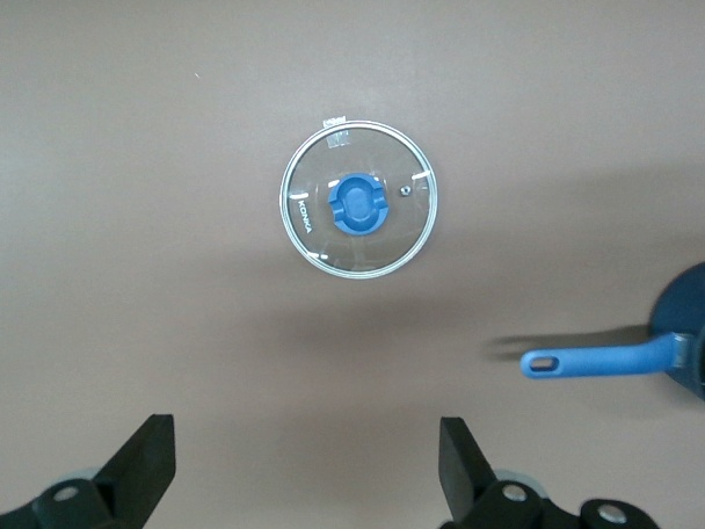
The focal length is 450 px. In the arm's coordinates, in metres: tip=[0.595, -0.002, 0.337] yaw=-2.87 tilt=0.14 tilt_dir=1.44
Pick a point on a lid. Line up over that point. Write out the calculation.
Lid: pixel (358, 193)
Going straight down, the gripper lands at: (345, 242)
Gap right in the image ≈ 0.016 m
Gap up in the image ≈ 0.059 m
Image right, in the arm's axes = (cos(yaw), sin(yaw)) = (cos(-2.87), sin(-2.87)) = (-0.963, -0.268)
Image up, in the arm's axes = (-sin(yaw), cos(yaw)) = (0.268, -0.963)
Move = gap right × image right + gap up × image up = 0.016 × (-0.963, -0.268) + 0.059 × (0.268, -0.963) = (0.000, -0.061) m
Target = tip + move = (0.595, -0.002) + (0.000, -0.061) = (0.595, -0.063) m
Length of the move = √(0.000² + (-0.061)²) = 0.061 m
Lined up before moving (within 0.02 m)? 0.061 ≥ 0.02, so no
